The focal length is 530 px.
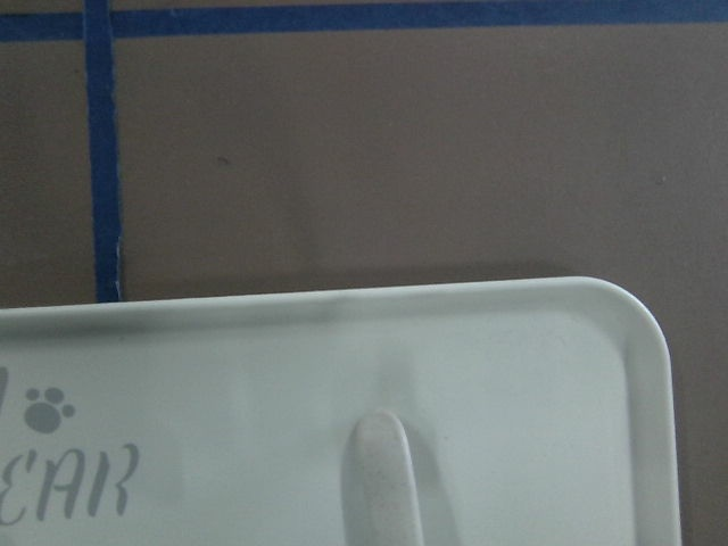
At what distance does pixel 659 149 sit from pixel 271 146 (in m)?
0.145

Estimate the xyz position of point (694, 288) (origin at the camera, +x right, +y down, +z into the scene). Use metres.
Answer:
(0.125, 0.005, 0.200)

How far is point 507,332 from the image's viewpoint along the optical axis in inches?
7.54

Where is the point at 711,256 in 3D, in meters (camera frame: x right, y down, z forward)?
(0.132, -0.007, 0.201)

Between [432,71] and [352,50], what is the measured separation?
30 millimetres

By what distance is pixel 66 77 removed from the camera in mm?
183

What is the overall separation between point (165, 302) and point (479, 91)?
0.135 meters

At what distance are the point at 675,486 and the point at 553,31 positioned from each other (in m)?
0.173

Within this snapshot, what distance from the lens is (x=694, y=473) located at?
198 mm

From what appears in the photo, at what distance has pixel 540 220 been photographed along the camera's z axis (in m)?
0.195

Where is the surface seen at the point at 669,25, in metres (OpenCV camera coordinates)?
(0.117, -0.096, 0.202)

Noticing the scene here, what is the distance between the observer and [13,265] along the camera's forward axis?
7.08 inches

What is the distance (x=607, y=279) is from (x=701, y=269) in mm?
37

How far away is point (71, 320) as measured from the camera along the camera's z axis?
0.177 m

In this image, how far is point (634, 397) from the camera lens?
0.194 m

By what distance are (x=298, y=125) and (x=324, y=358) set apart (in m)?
0.083

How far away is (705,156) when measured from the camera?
0.202m

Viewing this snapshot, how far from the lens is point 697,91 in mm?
202
